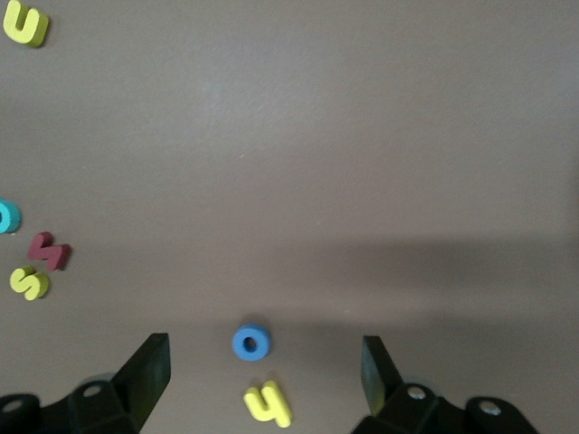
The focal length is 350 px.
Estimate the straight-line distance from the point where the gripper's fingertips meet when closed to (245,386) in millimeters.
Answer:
116

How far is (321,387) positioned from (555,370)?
0.504ft

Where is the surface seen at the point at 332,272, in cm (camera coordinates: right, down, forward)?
(2.8, 3.7, 23.7)

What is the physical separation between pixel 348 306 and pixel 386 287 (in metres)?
0.03

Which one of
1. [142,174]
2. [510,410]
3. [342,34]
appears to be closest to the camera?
[510,410]

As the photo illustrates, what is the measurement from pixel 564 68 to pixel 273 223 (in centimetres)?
19.7

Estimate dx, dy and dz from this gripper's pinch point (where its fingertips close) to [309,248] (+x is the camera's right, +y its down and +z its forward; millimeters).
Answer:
(23, -40, 73)

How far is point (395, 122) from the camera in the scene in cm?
21.9

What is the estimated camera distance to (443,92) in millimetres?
213

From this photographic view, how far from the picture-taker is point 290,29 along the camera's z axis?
0.724 ft

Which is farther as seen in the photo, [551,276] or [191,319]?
[191,319]

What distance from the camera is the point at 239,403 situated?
0.26 m

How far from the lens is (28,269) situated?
0.26 m

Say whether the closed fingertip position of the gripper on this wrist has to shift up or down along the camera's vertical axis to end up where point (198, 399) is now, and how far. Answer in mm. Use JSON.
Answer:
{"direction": "down", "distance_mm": 78}

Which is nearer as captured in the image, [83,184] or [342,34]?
[342,34]

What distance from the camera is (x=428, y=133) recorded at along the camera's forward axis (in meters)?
0.22

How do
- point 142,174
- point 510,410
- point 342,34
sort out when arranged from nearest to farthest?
1. point 510,410
2. point 342,34
3. point 142,174

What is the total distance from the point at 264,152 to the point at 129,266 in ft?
0.43

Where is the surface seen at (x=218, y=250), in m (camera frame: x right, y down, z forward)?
(-0.051, 0.023, 0.246)

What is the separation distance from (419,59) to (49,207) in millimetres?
278

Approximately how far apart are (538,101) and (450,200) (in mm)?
76

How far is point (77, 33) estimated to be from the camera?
24.0 cm

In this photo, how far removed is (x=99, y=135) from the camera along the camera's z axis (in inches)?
9.73

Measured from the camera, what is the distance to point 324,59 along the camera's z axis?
0.723 feet

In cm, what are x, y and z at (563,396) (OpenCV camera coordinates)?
(17.7, 11.6, 22.7)

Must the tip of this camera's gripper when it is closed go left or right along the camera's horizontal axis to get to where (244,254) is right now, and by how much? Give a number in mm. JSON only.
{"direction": "left", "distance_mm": 22}
